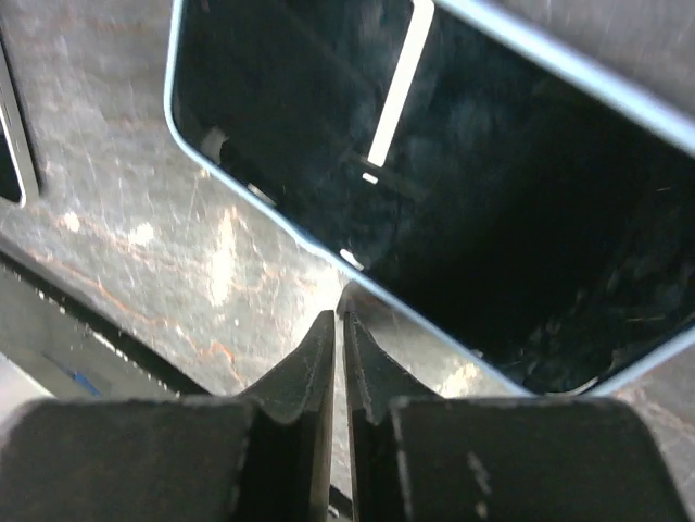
<question>Depth reading at point (95, 246)?</question>
<answer>21.3 cm</answer>
<question>Work out how much farther point (141, 41) lies from the camera than point (494, 175) does.</question>
<answer>4.5 cm</answer>
<question>Depth check: is point (569, 187) in front of point (52, 395) from the camera's point of view?</question>
<answer>Yep</answer>
<question>how far past point (353, 317) is point (201, 236), depth-wise</question>
<answer>3.4 cm</answer>
<question>I'm wondering how far point (353, 317) is from point (141, 41).</question>
<answer>11.5 cm</answer>
